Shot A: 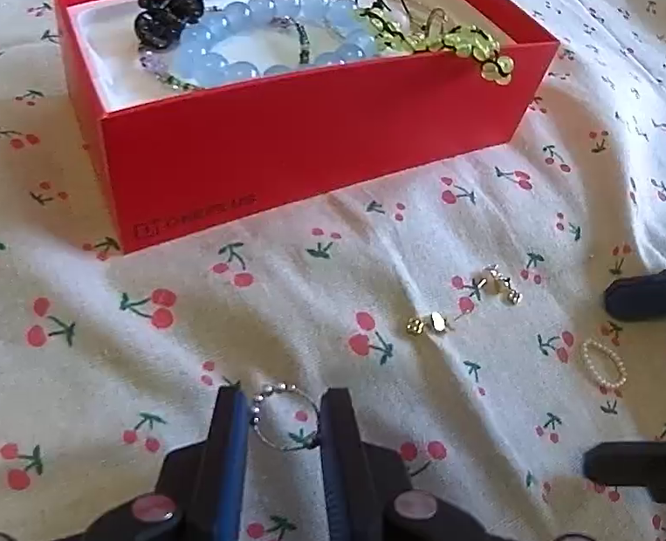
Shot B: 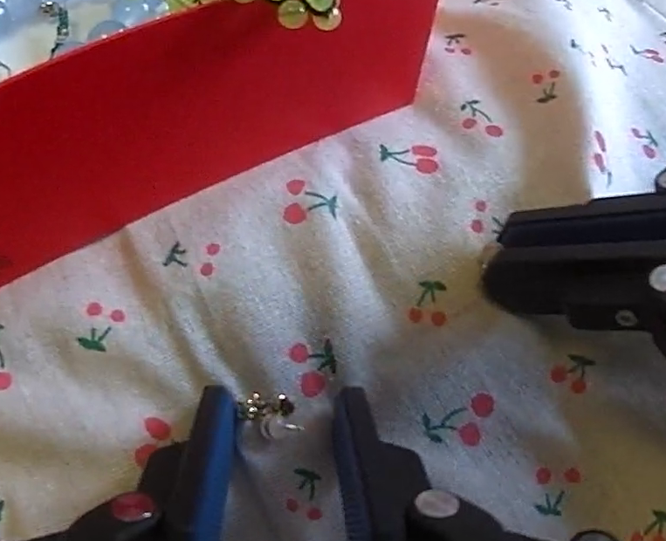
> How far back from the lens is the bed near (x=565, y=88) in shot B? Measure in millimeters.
158 millimeters
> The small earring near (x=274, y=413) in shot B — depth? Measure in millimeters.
115 millimeters
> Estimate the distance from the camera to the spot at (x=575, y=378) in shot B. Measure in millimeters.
126 millimeters
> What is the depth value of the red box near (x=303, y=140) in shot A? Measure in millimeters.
162 millimeters
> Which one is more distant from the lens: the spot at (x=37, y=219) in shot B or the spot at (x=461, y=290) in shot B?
the spot at (x=461, y=290) in shot B
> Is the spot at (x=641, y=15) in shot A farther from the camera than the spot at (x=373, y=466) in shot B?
yes
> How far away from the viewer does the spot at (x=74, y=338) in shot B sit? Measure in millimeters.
114 millimeters
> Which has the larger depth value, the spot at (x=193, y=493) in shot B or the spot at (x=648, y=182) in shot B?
the spot at (x=648, y=182) in shot B
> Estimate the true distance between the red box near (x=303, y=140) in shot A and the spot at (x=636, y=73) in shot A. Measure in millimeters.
280 millimeters
